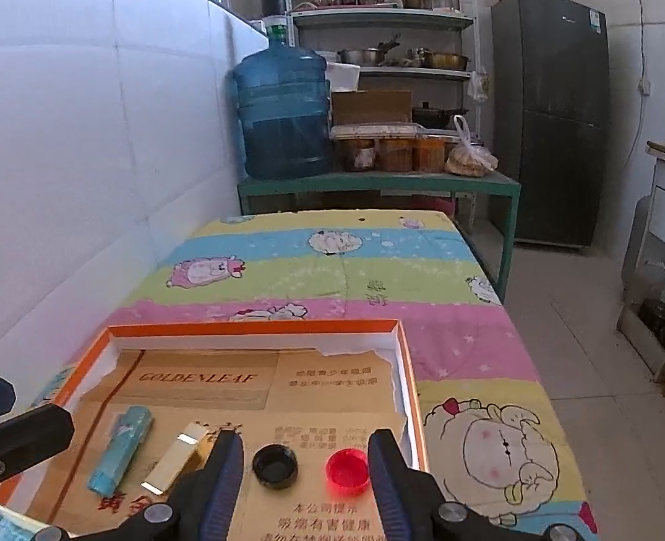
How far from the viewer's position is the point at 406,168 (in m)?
1.099

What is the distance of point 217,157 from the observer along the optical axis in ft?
2.991

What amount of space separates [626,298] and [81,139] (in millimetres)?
1727

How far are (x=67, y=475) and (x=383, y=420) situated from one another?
0.258 metres

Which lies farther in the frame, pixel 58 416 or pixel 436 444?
pixel 436 444

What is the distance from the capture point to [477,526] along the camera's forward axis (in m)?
0.066

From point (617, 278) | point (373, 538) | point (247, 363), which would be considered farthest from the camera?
point (617, 278)

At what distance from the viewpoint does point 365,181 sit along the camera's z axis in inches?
41.18

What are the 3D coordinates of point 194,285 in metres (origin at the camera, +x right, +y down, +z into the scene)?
(-0.189, 0.017, 0.501)

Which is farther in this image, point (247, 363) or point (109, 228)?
point (109, 228)

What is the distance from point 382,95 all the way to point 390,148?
18.6 centimetres

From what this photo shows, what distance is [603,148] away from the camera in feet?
5.533

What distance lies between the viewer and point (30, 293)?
318 millimetres

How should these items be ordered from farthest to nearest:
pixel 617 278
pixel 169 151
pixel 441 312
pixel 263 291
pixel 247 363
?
pixel 617 278 → pixel 169 151 → pixel 263 291 → pixel 441 312 → pixel 247 363

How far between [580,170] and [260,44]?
68.04 inches

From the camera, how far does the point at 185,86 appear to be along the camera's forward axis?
710 mm

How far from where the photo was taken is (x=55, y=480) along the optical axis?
20.6 cm

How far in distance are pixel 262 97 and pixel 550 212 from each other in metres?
1.670

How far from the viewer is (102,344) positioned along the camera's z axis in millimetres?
336

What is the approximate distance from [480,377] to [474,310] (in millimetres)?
117

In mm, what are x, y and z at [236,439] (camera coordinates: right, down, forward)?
(-30, 51, 106)

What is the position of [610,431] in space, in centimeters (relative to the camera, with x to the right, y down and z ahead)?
(81.4, 40.7, 80.1)

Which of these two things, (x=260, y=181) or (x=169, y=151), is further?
(x=260, y=181)
